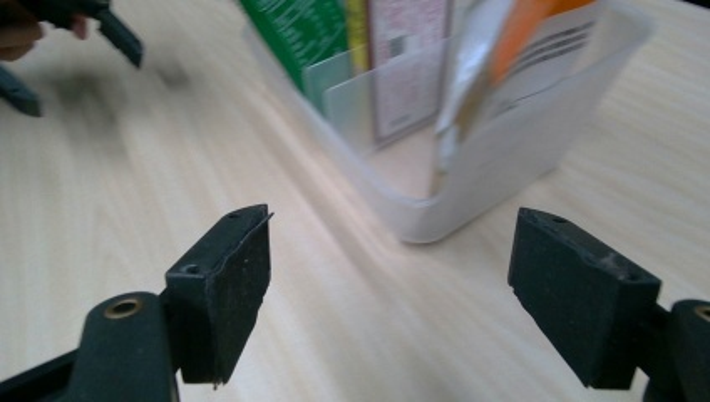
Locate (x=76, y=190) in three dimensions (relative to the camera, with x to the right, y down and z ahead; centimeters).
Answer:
(-20.0, -0.8, 25.9)

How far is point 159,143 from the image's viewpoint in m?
0.283

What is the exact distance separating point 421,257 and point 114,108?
0.969ft

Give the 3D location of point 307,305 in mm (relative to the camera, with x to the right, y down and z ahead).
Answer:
(-25, 55, 192)

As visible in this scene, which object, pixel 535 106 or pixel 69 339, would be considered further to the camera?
pixel 69 339

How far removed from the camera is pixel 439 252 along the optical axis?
0.206 metres

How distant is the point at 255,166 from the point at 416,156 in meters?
0.113

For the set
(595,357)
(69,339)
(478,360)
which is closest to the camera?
(595,357)

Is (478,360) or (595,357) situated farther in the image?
(478,360)

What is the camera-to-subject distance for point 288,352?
17.8 cm

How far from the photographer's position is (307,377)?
17.1 cm

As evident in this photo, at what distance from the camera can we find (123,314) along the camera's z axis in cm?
6.1

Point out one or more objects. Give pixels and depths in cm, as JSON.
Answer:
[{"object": "pouch", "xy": [493, 51], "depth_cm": 13.1}]

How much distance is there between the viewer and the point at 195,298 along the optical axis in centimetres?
6.4

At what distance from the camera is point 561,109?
0.166m

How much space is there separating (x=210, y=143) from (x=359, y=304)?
173 mm

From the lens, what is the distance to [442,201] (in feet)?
0.542

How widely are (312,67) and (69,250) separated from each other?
0.190 m
